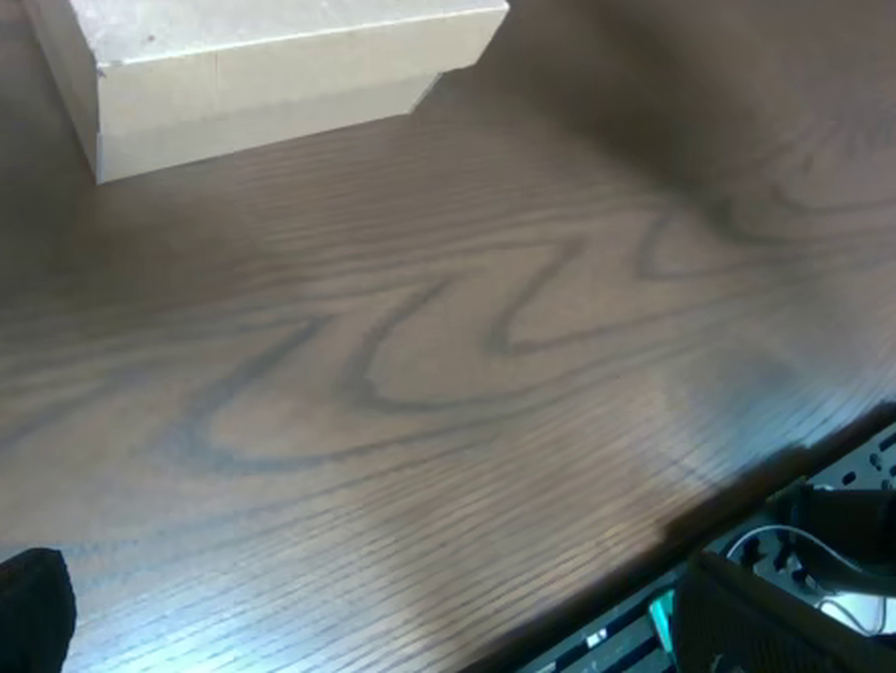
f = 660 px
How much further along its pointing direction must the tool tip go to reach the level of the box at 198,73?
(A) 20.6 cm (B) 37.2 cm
(A) 20.6 cm
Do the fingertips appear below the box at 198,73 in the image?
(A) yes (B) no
(A) yes
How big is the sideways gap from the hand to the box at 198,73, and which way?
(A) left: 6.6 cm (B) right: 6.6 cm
(A) left: 6.6 cm
